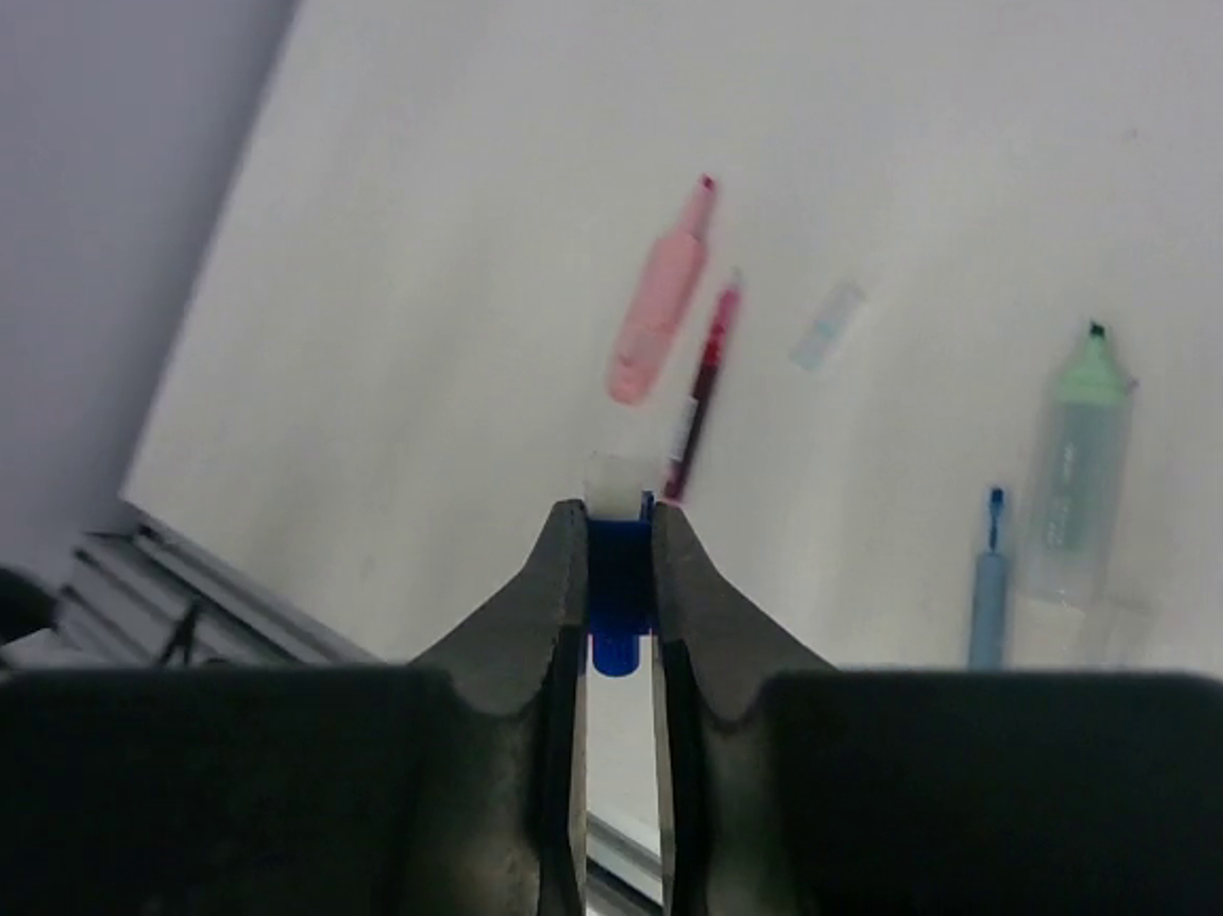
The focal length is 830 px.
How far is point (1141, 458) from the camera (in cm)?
29.2
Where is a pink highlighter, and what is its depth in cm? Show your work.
Location: (678, 254)
Opposite edges: (622, 400), (708, 179)
Span in the image = √((708 - 622)² + (400 - 179)²) = 237 px
Physical span ≈ 11.7 cm
Depth = focal length · physical span / span in the image = 830 · 11.7 / 237 = 41.0 cm
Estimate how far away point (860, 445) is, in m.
0.345
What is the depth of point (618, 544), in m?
0.133
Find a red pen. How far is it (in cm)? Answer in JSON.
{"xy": [705, 377], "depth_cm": 38.4}
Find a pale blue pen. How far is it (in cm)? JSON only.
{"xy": [993, 565], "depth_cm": 30.4}
